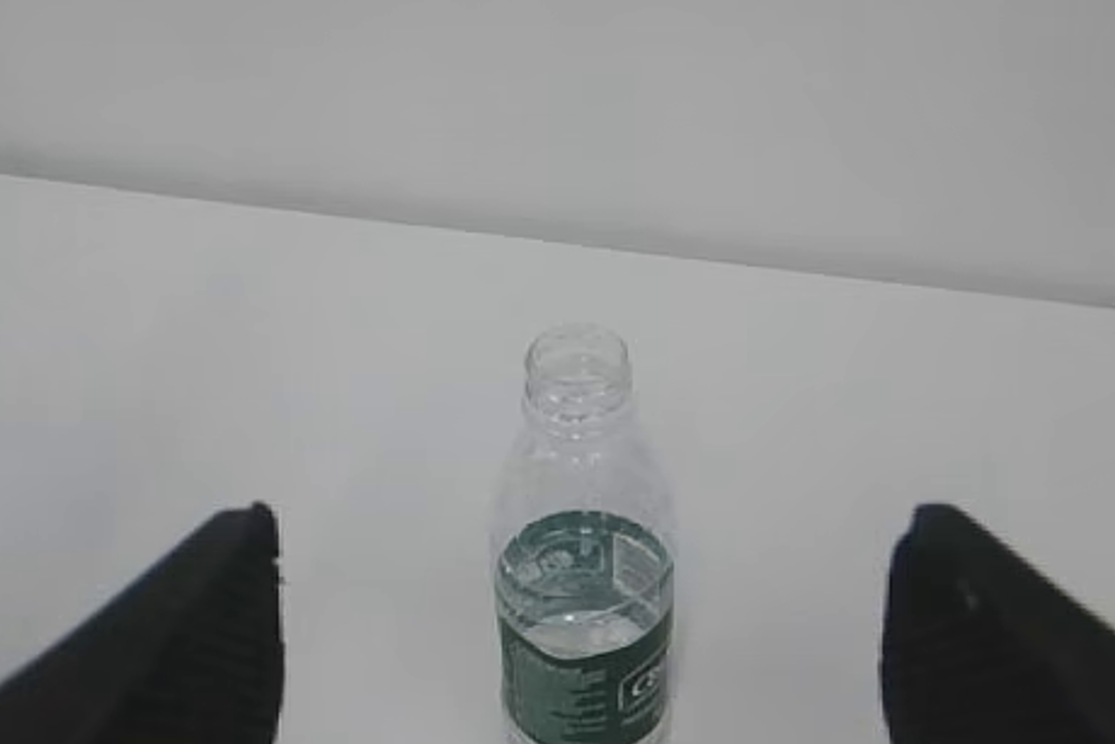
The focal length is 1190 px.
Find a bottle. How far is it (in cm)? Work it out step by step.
Position in the image: (585, 512)
Endpoints: (493, 556), (672, 556)
Span in pixels = 672 - 493 = 179 px
True span ~ 5.5 cm
Depth = focal length * true span / span in pixels = 1190 * 5.5 / 179 = 36.6 cm
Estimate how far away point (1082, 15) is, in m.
0.540
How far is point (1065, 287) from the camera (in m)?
0.633
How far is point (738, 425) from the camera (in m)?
0.550
